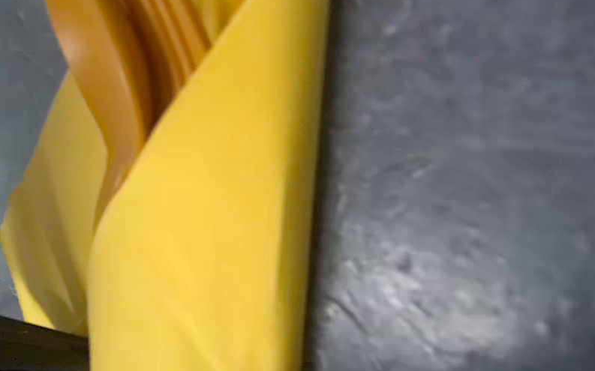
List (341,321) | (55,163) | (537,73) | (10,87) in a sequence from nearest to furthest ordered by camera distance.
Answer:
1. (537,73)
2. (341,321)
3. (55,163)
4. (10,87)

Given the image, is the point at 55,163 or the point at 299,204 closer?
the point at 299,204

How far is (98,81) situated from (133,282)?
0.129 feet

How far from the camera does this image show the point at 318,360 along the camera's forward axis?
0.273ft

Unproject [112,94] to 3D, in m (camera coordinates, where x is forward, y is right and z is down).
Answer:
(0.091, -0.035, -0.016)

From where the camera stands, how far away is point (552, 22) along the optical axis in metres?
0.053

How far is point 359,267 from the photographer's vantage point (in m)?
0.074

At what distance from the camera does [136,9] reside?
0.287 feet

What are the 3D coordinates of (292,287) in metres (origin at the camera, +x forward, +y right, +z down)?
(0.077, -0.001, 0.014)

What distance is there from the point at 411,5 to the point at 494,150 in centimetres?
1.9

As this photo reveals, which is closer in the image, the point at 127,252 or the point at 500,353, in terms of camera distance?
the point at 500,353

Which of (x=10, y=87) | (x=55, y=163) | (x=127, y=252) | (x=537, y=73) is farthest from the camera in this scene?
(x=10, y=87)

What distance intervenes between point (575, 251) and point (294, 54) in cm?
3.8

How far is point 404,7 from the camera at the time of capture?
0.206 ft

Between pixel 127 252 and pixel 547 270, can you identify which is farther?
pixel 127 252

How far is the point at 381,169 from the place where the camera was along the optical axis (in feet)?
0.226

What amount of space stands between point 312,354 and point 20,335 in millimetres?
98

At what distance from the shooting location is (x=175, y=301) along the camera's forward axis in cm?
9.4

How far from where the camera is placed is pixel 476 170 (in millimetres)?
60

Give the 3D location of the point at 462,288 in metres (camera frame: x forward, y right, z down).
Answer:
(0.064, 0.019, 0.012)

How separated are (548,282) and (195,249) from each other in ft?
0.176

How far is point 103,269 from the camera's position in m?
0.109

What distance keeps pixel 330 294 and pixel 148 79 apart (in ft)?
0.157
